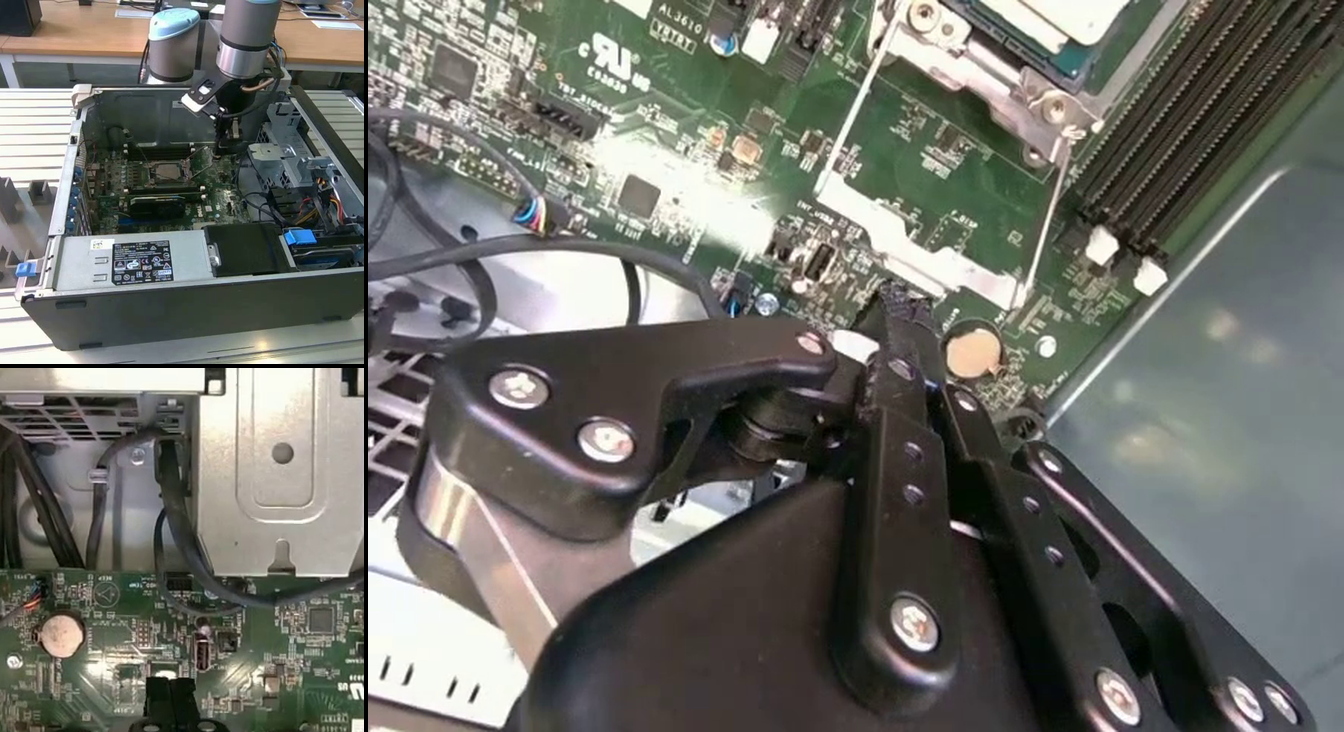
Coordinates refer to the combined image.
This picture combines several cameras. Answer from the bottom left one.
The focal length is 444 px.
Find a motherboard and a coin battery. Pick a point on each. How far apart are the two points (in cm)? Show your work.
Motherboard: pixel (299, 651), depth ≈ 21.0 cm
Coin battery: pixel (61, 635), depth ≈ 20.6 cm
Difference in the image plane ≈ 11.3 cm
Depth difference = 21.0 − 20.6 = 0.4 cm
Straight-line distance = √(difference in the image plane² + depth difference²) = √(11.3² + 0.4²) = 11.3 cm
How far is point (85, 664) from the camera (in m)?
0.212
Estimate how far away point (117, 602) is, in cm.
21.1
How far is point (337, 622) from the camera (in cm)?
20.9
